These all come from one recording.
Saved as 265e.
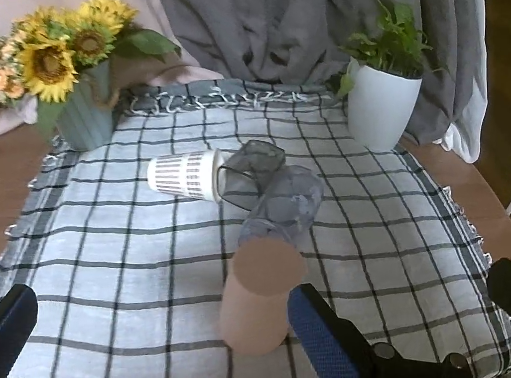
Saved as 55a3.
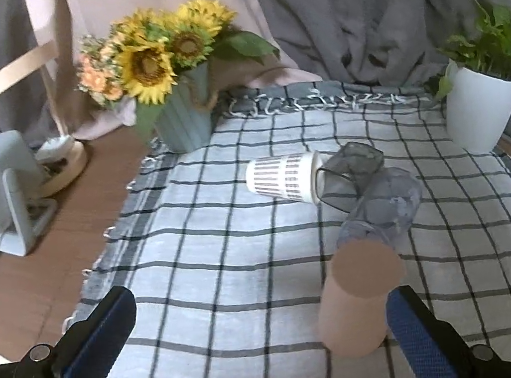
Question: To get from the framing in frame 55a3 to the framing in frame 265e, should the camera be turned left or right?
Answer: right

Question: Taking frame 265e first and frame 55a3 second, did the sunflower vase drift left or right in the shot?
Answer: right

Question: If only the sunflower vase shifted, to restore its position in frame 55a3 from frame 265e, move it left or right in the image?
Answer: right

